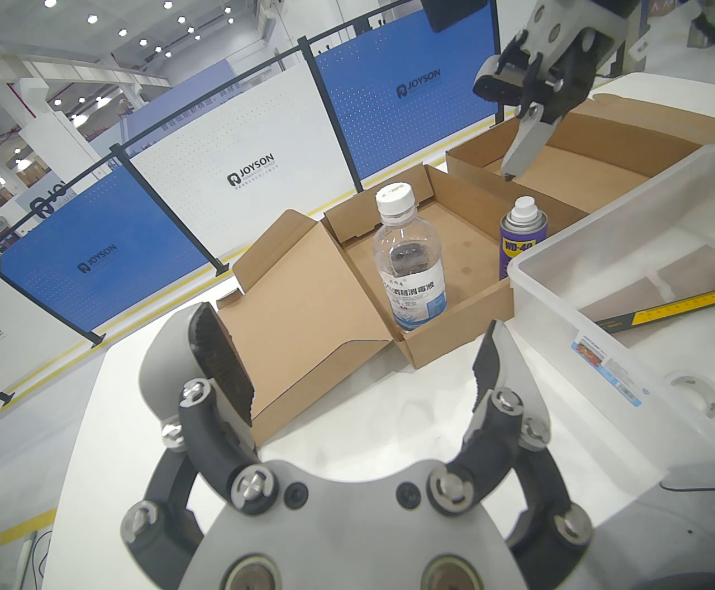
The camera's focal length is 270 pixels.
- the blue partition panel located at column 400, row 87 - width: 94.0 centimetres
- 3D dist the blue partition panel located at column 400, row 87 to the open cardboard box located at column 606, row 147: 220.8 centimetres
